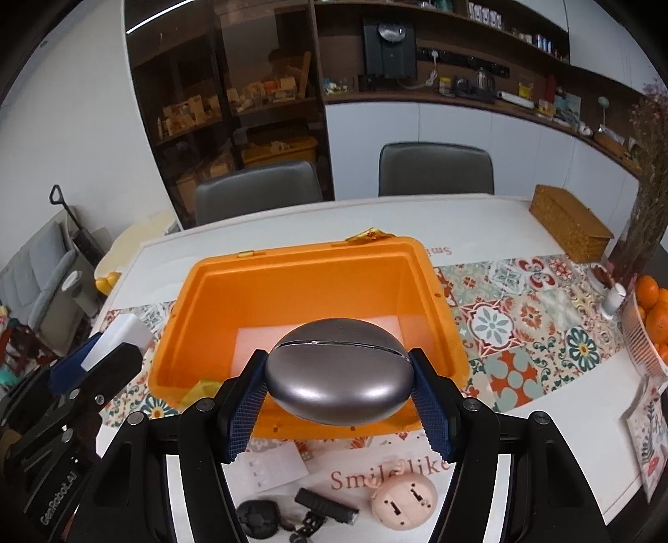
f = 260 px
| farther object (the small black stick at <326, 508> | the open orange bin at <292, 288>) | The open orange bin |
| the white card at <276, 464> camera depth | 25 centimeters |
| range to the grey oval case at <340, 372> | 9 centimeters |
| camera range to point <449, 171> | 66 centimeters |
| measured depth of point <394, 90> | 102 centimeters |
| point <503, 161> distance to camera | 102 centimeters |
